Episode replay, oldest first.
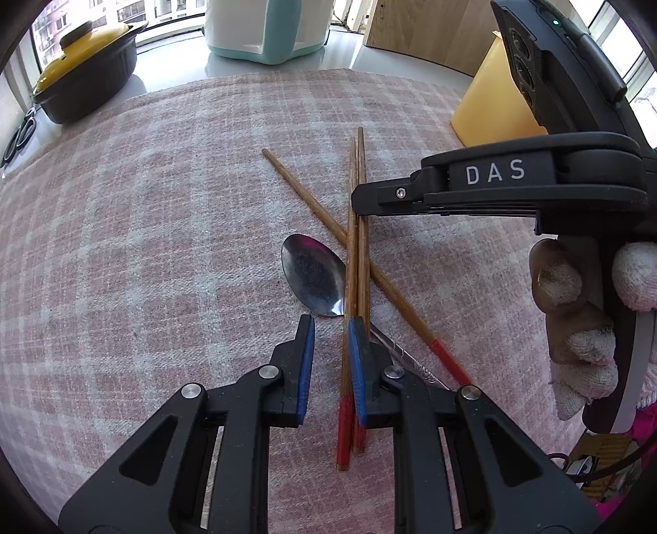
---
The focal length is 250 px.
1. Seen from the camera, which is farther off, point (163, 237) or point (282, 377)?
Of the pair point (163, 237) and point (282, 377), the one farther out is point (163, 237).
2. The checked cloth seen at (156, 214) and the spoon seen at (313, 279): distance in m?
The actual distance between the checked cloth seen at (156, 214) and the spoon seen at (313, 279) is close to 0.114 meters.
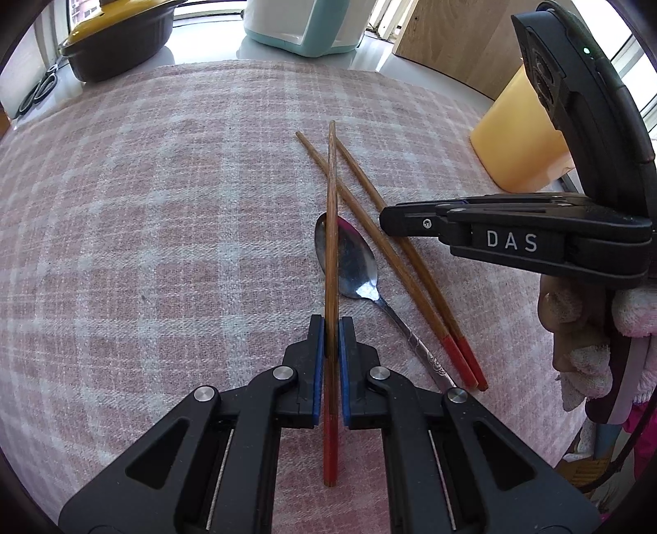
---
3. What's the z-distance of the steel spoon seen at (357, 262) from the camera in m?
From the look of it, the steel spoon seen at (357, 262) is 0.146 meters from the camera.
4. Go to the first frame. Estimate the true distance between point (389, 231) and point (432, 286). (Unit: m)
Between point (389, 231) and point (432, 286), the distance is 0.047 meters.
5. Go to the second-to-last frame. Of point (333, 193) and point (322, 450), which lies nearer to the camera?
Comparing point (333, 193) with point (322, 450), the nearer to the camera is point (322, 450).
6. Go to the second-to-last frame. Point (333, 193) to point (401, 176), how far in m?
The segment joining point (333, 193) and point (401, 176) has a length of 0.062 meters.
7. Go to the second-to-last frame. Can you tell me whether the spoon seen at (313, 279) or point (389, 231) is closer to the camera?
Between point (389, 231) and the spoon seen at (313, 279), the nearer to the camera turns out to be the spoon seen at (313, 279).
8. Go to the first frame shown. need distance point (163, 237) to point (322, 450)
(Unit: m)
The straight-line distance between point (163, 237) and point (322, 450) is 0.156 meters.
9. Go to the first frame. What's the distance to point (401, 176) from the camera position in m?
From the lens, point (401, 176) is about 0.189 meters away.
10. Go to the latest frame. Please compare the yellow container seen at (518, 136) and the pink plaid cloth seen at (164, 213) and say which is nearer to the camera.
Between the yellow container seen at (518, 136) and the pink plaid cloth seen at (164, 213), the lens is nearest to the pink plaid cloth.
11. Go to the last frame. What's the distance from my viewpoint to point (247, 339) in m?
In camera coordinates, point (247, 339) has a depth of 0.117 meters.
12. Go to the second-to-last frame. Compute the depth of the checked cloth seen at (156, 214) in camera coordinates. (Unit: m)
The checked cloth seen at (156, 214) has a depth from the camera of 0.138 meters.
